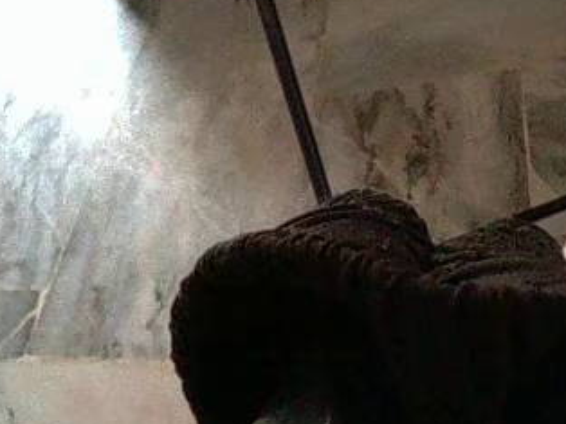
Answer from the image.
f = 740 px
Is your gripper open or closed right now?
I can't tell, because my gripper's jaws aren't clearly visible in this view.
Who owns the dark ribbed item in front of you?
Can't tell from the photo.
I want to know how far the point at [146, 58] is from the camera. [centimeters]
111.3 cm.
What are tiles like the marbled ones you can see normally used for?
They are normally used to cover floors or walls.
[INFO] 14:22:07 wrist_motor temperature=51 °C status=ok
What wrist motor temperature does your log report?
51 °C
